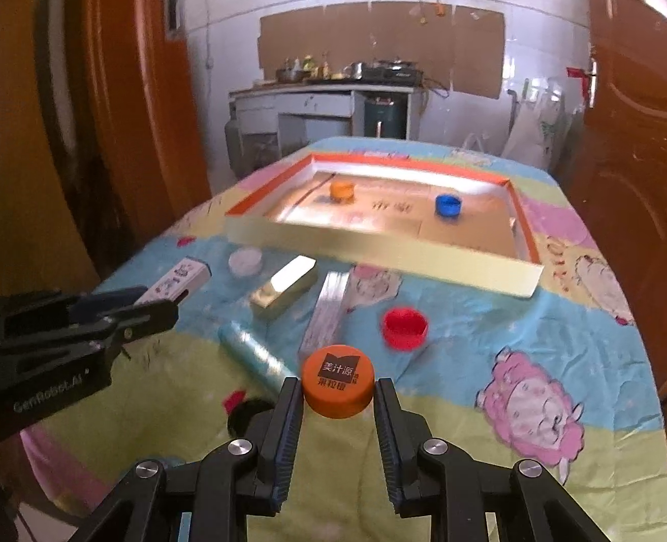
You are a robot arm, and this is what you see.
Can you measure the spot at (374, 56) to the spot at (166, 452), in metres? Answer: 2.346
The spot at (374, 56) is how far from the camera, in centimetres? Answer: 180.6
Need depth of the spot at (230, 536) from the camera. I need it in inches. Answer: 1.7
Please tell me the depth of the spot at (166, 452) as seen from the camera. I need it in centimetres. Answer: 13.9
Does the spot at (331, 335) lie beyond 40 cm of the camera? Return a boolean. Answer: False
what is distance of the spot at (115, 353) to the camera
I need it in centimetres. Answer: 11.6
